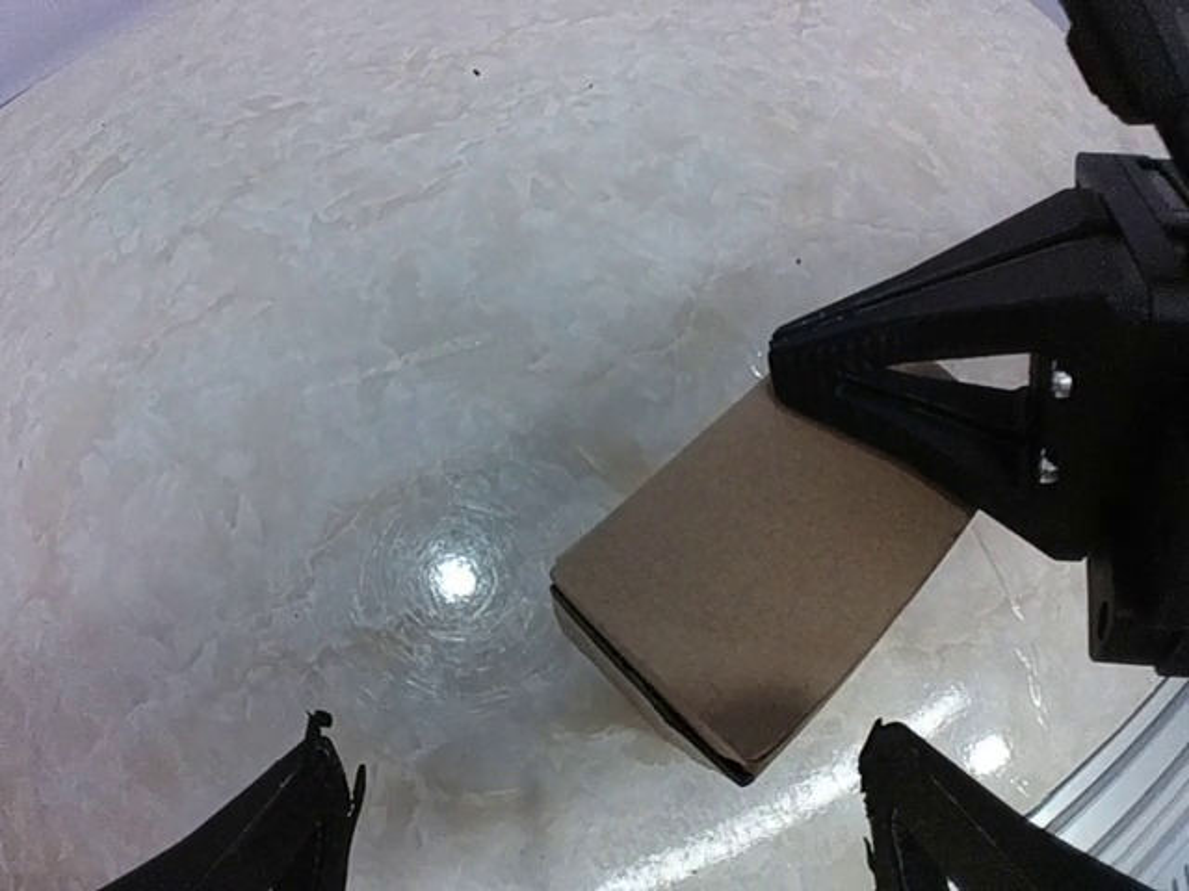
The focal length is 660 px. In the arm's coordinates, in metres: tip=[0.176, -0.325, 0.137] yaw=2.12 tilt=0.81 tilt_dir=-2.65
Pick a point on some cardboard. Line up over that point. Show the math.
Cardboard: pixel (745, 580)
Going straight down, the gripper lands at: (582, 721)
Gap right in the picture ≈ 0.030 m
Gap up in the picture ≈ 0.034 m
Picture right, in the arm's axes = (cos(yaw), sin(yaw)) = (cos(2.12), sin(2.12)) = (-0.522, 0.853)
Picture up, in the arm's axes = (-sin(yaw), cos(yaw)) = (-0.853, -0.522)
Move = gap right * picture right + gap up * picture up = 0.030 * (-0.522, 0.853) + 0.034 * (-0.853, -0.522) = (-0.045, 0.008) m
Goal = tip + move = (0.176, -0.325) + (-0.045, 0.008) = (0.131, -0.317) m
Distance to move = sqrt((-0.045)^2 + 0.008^2) = 0.046 m
Already lined up (within 0.02 m)? 0.046 >= 0.02, so no
